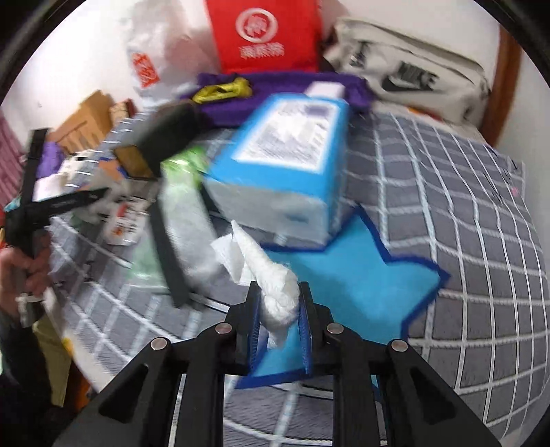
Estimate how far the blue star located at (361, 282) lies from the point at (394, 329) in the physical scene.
43 mm
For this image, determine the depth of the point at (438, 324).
111 mm
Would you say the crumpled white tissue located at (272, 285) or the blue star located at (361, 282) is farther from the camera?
the blue star
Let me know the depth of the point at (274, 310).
100 mm
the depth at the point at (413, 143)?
221 mm
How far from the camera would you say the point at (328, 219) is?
142 mm
